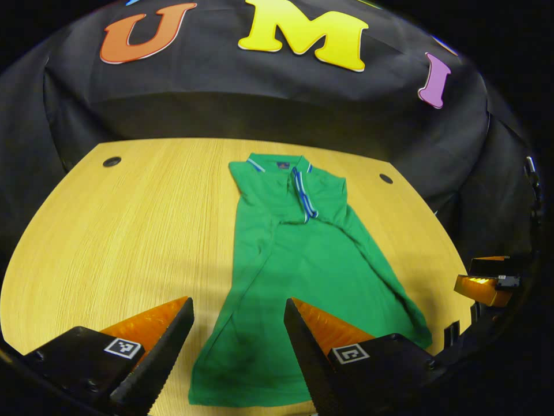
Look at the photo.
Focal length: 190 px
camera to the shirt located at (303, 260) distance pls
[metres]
0.28
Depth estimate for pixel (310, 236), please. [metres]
0.32
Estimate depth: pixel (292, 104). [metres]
0.43
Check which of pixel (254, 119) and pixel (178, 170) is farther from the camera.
pixel (254, 119)
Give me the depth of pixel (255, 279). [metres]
0.25
